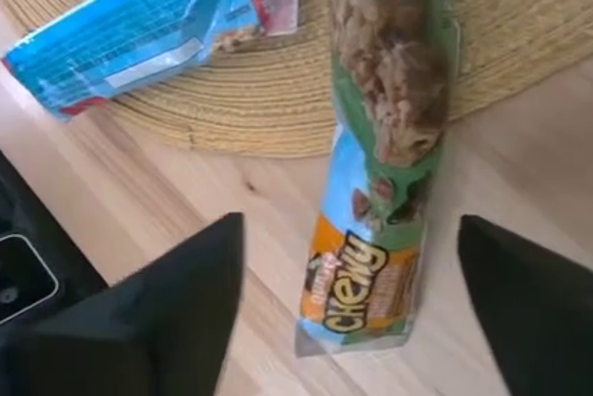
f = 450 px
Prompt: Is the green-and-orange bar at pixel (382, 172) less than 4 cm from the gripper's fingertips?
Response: Yes

